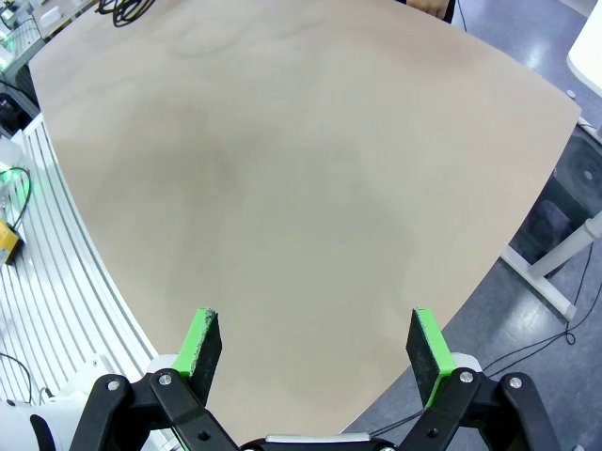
In terms of distance to the camera, which is greater: the spot at pixel [63, 101] or the spot at pixel [114, 168]? Tell me briefly.
The spot at pixel [63, 101] is farther.
farther from camera: the spot at pixel [240, 191] or the spot at pixel [319, 306]? Tell me briefly.
I'd go with the spot at pixel [240, 191].
camera to the spot at pixel [246, 335] distance pls
I need it in centimetres. Tell me briefly.
It's about 29.8 centimetres away.
What is the depth value of the spot at pixel [132, 216], in centimetres? Tell me briefly.
Around 37.3 centimetres.
Distance of the spot at pixel [350, 328] from the lens, in centimetres? Tell me briefly.
About 28.7 centimetres.
Give me the direct distance from the spot at pixel [350, 328] to the spot at pixel [132, 216]. I need it in centimetres. Tell me briefly.
The distance is about 28.0 centimetres.
